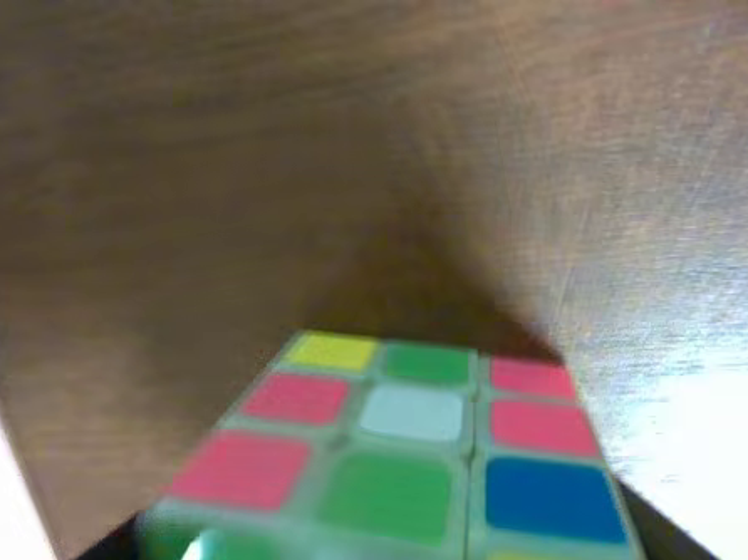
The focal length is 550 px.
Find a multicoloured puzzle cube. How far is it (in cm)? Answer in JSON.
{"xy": [396, 480], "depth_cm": 7.1}
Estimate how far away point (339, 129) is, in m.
0.100
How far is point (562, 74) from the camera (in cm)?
9.2
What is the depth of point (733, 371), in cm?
10.3
